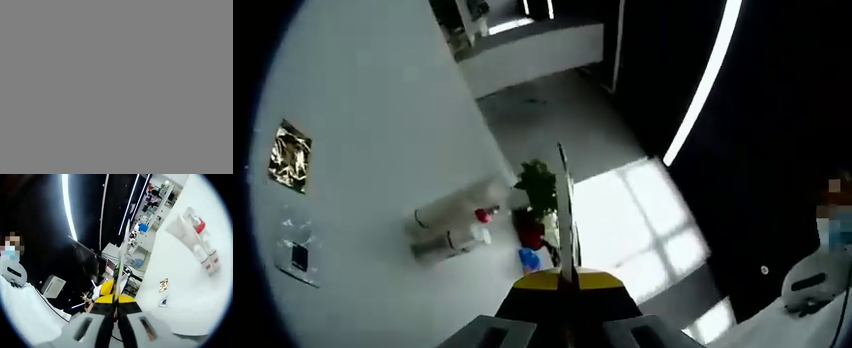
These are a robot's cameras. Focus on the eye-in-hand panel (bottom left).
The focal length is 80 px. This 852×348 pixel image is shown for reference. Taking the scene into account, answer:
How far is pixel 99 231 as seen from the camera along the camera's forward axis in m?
3.51

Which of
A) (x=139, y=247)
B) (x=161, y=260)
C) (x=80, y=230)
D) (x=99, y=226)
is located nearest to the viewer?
(x=161, y=260)

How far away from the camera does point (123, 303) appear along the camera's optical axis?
0.272 ft

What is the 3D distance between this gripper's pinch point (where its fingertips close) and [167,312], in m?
0.23

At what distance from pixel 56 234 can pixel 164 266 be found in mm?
2359

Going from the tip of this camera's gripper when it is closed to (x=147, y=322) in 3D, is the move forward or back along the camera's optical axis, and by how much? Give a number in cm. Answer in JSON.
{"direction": "back", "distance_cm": 8.0}

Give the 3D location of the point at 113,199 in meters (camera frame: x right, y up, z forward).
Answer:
(-0.073, 2.873, 2.705)

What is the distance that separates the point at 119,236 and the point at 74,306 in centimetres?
587.6

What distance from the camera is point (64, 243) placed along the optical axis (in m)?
1.99

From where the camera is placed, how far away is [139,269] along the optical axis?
3727 millimetres

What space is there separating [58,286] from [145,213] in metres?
6.53

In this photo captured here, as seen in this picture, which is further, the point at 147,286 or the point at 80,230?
the point at 80,230

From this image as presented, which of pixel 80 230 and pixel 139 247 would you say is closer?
pixel 80 230

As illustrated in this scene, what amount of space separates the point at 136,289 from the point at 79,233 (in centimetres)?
276.3

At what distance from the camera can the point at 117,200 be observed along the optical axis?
116.17 inches

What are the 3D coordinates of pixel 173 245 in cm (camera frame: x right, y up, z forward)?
(37.1, 9.4, 37.7)

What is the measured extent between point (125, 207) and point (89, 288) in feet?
18.56

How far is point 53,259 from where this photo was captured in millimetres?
1831

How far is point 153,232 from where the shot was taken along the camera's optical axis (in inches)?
96.00

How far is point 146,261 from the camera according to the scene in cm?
329.8

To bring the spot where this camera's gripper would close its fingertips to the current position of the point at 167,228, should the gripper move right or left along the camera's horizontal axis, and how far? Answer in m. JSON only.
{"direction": "right", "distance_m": 0.115}

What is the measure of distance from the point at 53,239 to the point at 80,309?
4147 millimetres

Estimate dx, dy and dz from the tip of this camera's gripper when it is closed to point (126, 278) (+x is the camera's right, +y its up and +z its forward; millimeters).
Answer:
(86, -105, 547)

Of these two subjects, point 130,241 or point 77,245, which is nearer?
point 77,245

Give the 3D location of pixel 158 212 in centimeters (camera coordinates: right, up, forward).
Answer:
(130.9, 147.4, 171.9)

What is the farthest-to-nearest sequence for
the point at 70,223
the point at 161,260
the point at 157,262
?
the point at 70,223
the point at 157,262
the point at 161,260

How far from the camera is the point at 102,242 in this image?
462.8cm
